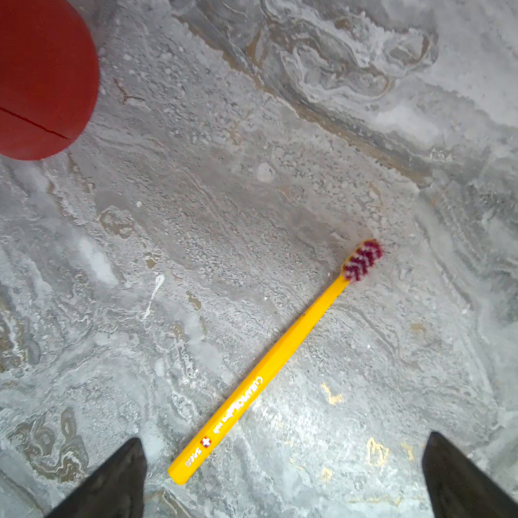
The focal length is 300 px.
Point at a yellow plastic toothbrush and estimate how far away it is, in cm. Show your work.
Pixel: (369, 252)
Edge pixels: (172, 479), (377, 242)
Span in the image = √((377 − 172)² + (479 − 242)²) = 313 px
Real span ≈ 17.6 cm
Distance = focal length × real span ÷ span in the image = 300 × 17.6 ÷ 313 = 16.9 cm
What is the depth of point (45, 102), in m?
0.149
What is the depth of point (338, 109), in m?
0.165
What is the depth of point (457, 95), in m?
0.160
